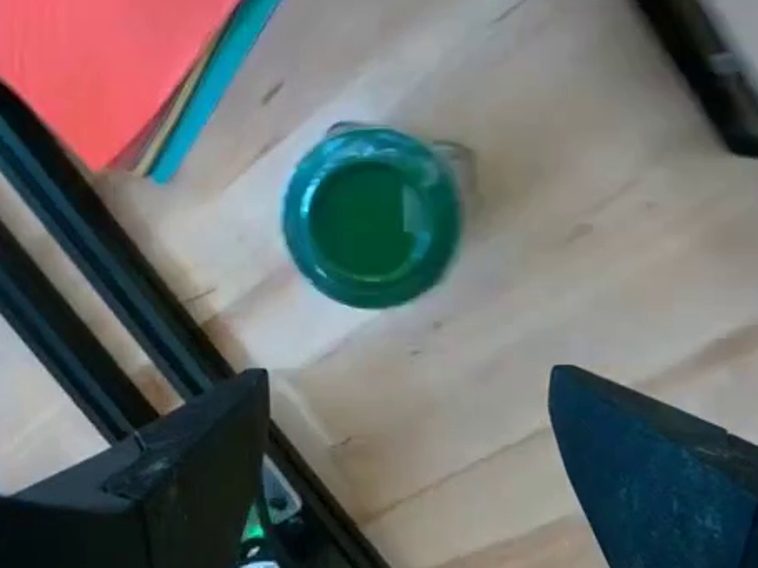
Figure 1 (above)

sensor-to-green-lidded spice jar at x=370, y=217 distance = 12.8 centimeters
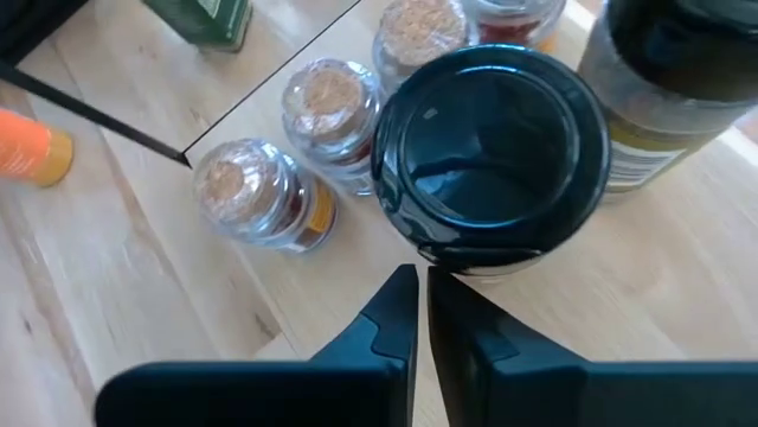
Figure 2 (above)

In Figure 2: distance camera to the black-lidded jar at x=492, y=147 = 7.1 centimeters
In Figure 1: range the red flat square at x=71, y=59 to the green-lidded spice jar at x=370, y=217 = 17.7 centimeters
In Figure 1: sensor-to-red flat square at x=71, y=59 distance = 22.5 centimeters
